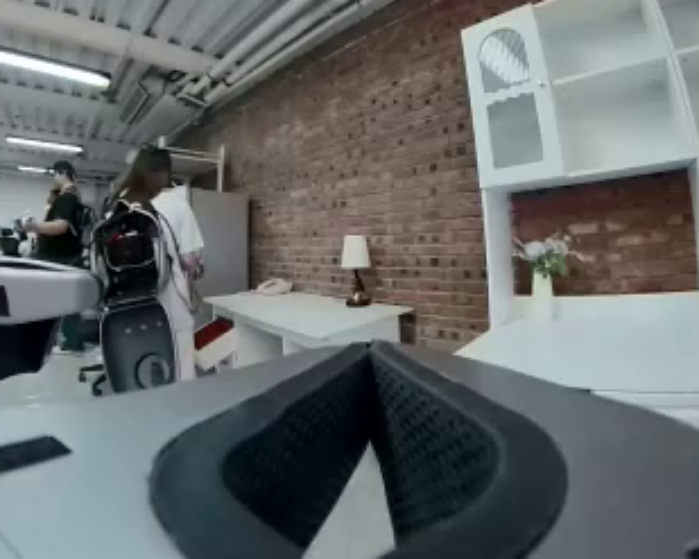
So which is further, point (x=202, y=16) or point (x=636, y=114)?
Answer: point (x=202, y=16)
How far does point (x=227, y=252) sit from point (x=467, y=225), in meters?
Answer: 1.92
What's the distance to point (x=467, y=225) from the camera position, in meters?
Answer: 1.55
